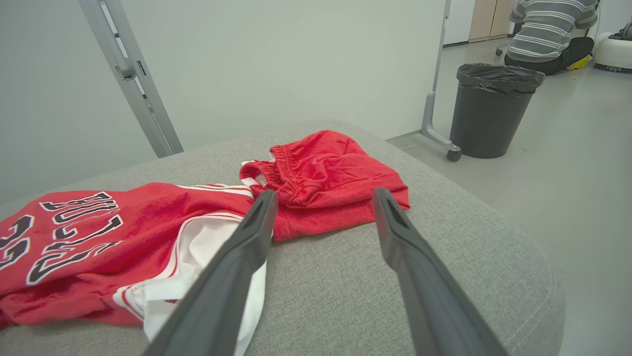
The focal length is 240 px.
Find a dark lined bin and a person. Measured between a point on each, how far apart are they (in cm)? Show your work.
Dark lined bin: pixel (491, 118), depth: about 92.0 cm
Person: pixel (548, 29), depth: about 186.1 cm
Gap across the image: about 157.3 cm
Depth gap = 186.1 - 92.0 = 94.1 cm
Total distance = sqrt(gap across the image^2 + depth gap^2) = sqrt(157.3^2 + 94.1^2) = 183.3 cm
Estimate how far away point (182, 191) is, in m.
0.25
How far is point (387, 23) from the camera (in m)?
0.80
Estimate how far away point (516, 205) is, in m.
0.81
